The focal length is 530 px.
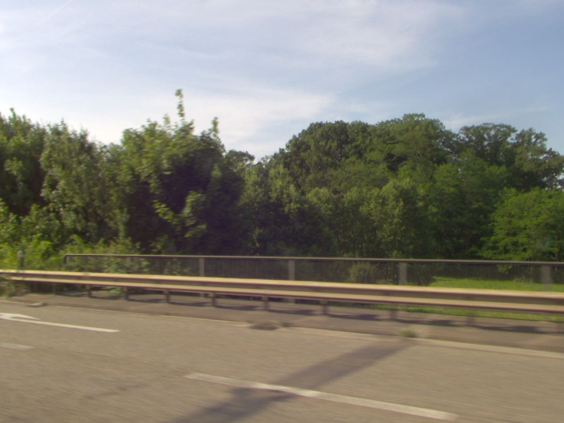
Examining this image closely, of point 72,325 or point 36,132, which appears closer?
point 72,325

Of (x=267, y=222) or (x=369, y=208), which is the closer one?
(x=267, y=222)

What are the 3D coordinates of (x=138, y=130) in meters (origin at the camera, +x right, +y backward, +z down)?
(-5.48, -20.17, -2.93)

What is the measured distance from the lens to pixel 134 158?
19.7 m

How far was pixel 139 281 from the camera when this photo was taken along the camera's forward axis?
12276 mm

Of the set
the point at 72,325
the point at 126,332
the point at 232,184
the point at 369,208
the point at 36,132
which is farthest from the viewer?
the point at 369,208

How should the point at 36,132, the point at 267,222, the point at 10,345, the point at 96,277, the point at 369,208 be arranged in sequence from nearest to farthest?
the point at 10,345 → the point at 96,277 → the point at 36,132 → the point at 267,222 → the point at 369,208

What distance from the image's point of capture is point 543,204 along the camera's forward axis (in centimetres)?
8154

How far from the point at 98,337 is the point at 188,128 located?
11.8m

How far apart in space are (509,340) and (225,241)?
1248 cm

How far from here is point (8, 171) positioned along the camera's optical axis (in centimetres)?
2249

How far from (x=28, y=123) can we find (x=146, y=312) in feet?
50.4

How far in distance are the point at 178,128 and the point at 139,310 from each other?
9.10m

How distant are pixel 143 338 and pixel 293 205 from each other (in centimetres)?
3117

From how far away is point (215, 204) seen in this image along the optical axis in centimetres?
1784

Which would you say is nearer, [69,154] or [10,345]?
[10,345]

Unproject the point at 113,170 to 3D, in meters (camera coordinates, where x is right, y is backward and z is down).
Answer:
(-5.92, -18.52, -1.39)

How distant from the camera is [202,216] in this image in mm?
17790

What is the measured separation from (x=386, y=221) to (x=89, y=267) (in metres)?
54.7

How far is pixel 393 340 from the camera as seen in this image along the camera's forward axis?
28.0ft

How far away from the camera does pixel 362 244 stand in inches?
2841

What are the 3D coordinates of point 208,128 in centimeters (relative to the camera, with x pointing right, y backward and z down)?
(-264, -1916, -282)

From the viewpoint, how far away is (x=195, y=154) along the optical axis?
58.7 feet
